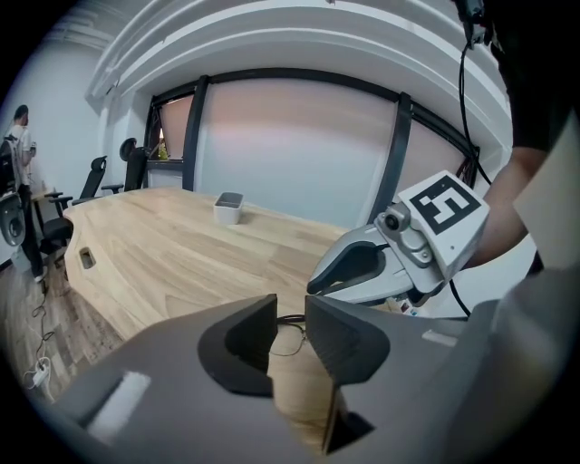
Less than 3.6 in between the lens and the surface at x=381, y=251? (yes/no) No
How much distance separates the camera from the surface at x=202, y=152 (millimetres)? ~1069 mm
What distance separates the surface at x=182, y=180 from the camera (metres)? ~1.075 m
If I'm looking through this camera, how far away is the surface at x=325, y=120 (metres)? ~0.826 m
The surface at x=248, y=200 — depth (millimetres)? ~1149 mm
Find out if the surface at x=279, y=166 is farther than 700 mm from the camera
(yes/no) Yes
